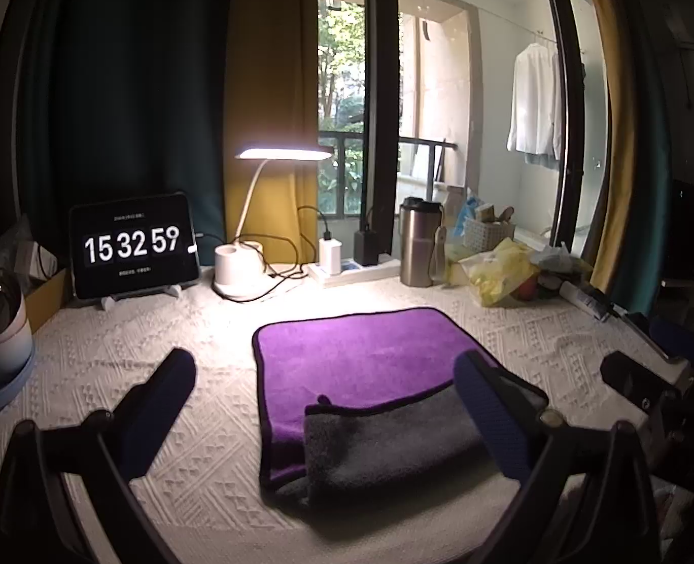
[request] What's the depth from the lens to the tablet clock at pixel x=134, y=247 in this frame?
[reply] About 0.467 m.
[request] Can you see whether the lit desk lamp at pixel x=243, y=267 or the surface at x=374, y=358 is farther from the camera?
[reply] The lit desk lamp at pixel x=243, y=267.
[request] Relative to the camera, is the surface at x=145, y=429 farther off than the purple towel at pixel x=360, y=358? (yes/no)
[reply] No.
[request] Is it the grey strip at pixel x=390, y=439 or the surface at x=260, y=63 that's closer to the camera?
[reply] The grey strip at pixel x=390, y=439.
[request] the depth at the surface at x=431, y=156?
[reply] About 2.285 m.
